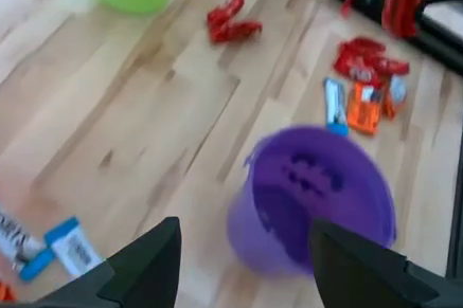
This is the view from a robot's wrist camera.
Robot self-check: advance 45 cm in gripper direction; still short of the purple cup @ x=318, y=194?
No
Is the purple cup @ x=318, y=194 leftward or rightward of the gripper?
Right
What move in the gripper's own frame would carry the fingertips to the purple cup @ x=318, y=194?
10.9 cm to the right / 10.5 cm down / 26.8 cm forward
